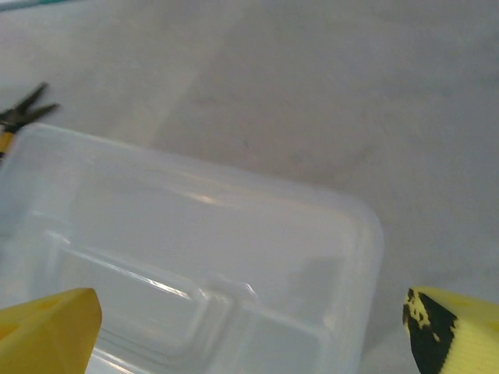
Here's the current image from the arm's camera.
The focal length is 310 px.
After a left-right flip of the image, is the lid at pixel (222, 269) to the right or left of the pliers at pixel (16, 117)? left
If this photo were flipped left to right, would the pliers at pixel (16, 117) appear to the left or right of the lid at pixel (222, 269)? right
